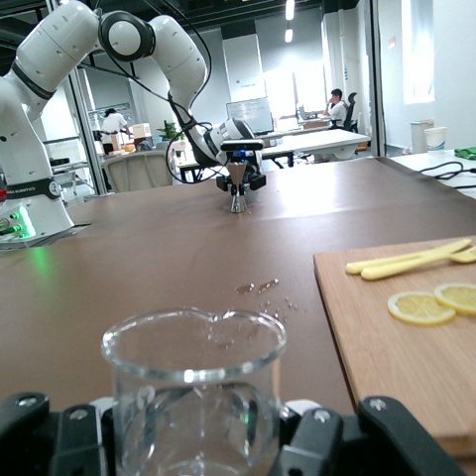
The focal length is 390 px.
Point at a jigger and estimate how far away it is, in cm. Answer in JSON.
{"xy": [237, 168], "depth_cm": 92.3}
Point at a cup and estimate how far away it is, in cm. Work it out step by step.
Pixel: (197, 404)
Edge pixels: (113, 392), (277, 392)
Apparent size = 277 - 113 = 164 px
Real size ≈ 5.6 cm
Depth = focal length * real size / apparent size = 390 * 5.6 / 164 = 13.3 cm
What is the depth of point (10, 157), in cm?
89.8
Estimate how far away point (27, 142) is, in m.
0.901
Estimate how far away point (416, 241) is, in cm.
57.3
